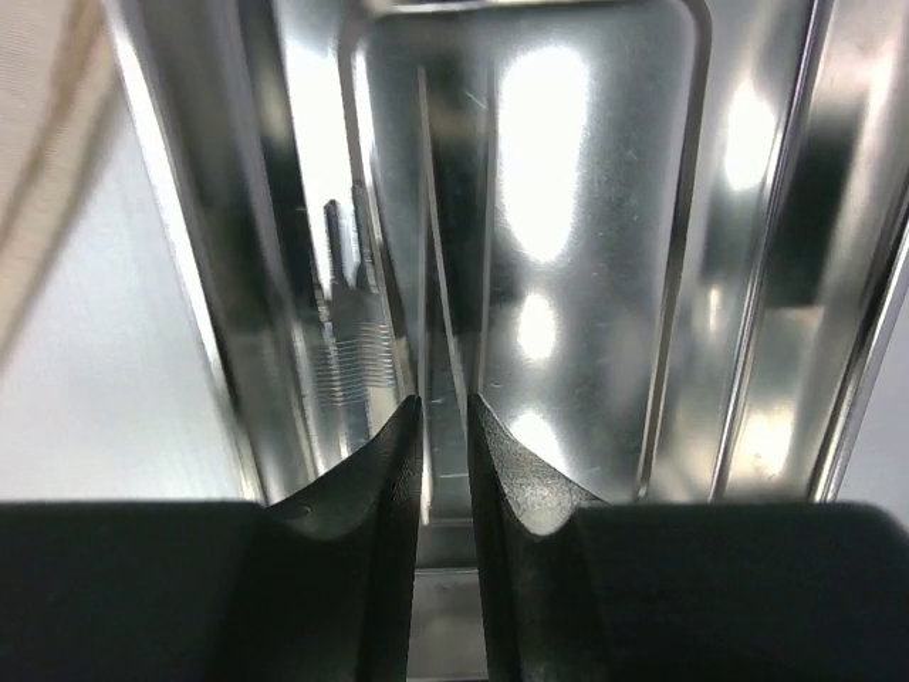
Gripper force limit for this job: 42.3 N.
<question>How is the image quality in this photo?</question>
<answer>The picture is somewhat blurry, with bright glare spots on the shiny metal.</answer>
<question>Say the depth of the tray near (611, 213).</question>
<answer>About 15.5 cm</answer>
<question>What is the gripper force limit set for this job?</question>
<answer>42.3 N</answer>
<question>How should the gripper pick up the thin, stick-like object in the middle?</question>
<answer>Pinch it gently across its narrow width.</answer>
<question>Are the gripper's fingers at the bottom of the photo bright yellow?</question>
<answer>No, they are black.</answer>
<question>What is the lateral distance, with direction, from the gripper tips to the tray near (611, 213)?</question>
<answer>Right 4.7 cm</answer>
